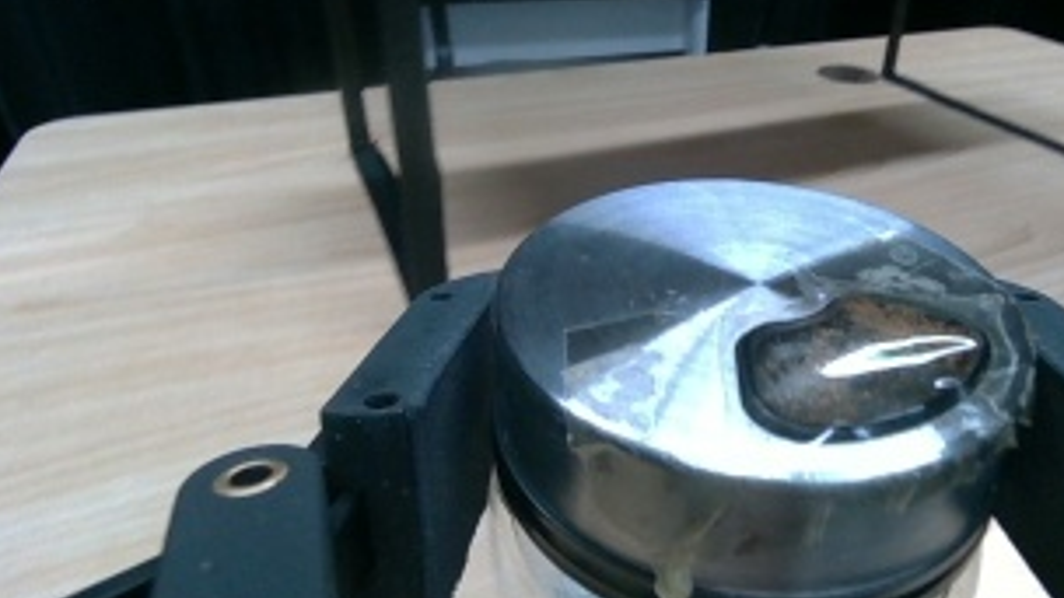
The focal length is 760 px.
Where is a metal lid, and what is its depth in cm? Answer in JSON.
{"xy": [764, 347], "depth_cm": 7.6}
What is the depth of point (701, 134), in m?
0.43
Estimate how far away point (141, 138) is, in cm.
42.3
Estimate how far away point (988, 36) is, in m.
0.66
